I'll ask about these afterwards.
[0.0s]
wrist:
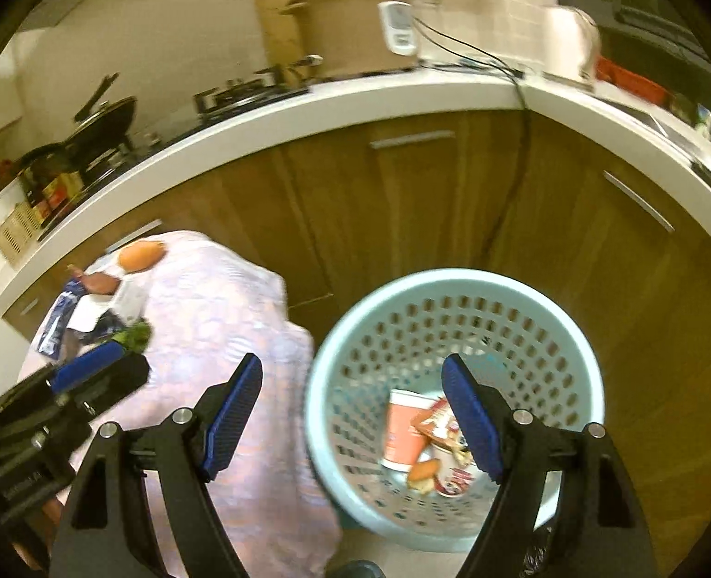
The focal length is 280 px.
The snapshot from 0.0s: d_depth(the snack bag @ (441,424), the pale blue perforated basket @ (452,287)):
49mm
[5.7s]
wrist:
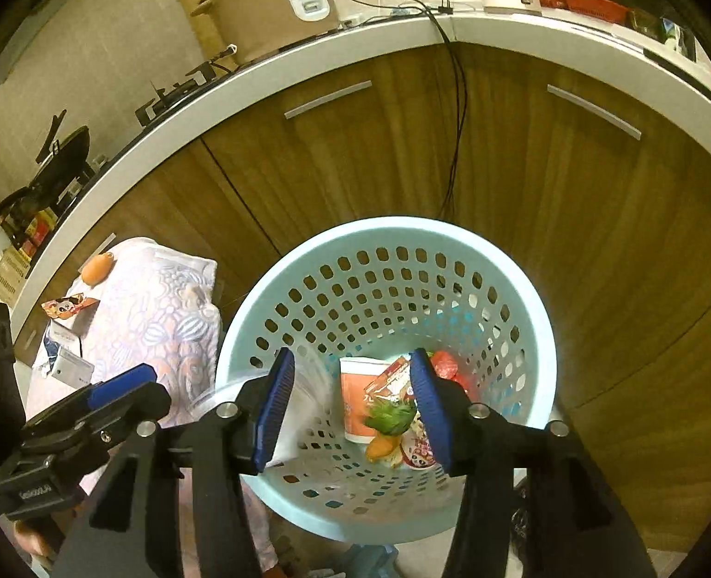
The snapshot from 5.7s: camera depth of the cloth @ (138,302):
240mm
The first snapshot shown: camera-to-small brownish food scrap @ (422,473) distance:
314mm
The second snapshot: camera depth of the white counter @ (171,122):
286mm
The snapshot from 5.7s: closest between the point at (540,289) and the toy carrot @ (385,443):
the toy carrot @ (385,443)
